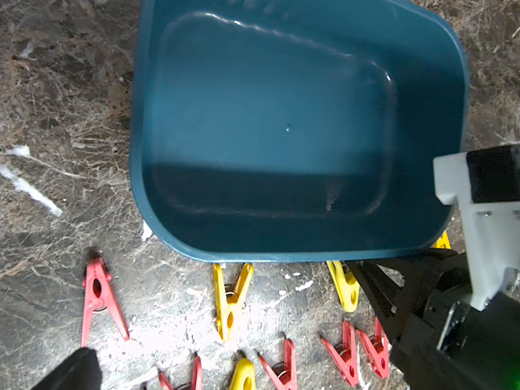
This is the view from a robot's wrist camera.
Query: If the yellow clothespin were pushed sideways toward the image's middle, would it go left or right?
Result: left
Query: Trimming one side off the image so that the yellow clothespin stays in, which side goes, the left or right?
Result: left
